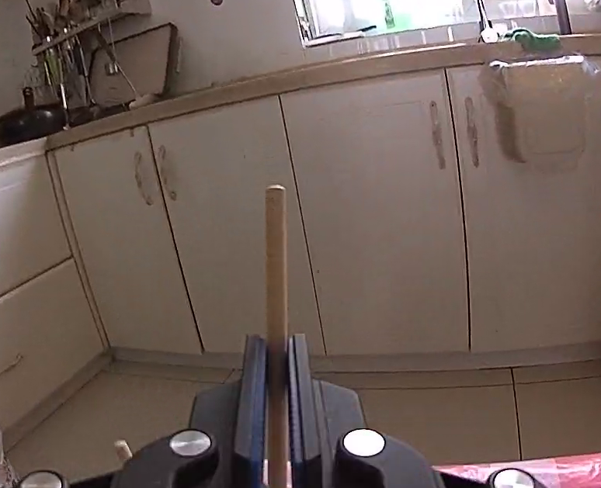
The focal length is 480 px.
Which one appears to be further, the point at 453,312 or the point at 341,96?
the point at 453,312

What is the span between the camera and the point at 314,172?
1079mm

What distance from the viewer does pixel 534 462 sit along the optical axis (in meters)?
0.331

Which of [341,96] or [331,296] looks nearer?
[341,96]

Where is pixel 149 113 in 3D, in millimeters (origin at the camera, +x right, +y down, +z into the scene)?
(-384, -333, 1147)

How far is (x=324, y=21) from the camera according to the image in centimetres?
150.8

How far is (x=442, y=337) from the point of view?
1.126 m

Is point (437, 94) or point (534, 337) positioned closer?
point (437, 94)

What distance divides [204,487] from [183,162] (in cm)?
115.8

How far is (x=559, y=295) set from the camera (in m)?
0.995

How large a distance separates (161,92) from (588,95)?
1333 millimetres

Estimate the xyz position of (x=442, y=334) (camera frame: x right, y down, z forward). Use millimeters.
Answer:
(350, 222, 1122)

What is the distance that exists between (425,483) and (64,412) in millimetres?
1458

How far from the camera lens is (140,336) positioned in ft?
4.680

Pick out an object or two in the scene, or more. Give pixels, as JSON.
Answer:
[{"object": "wooden chopstick", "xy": [276, 258]}]

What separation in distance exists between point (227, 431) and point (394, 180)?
98.4cm

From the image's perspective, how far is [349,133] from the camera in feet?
3.368

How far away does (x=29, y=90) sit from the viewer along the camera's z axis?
3.998 feet
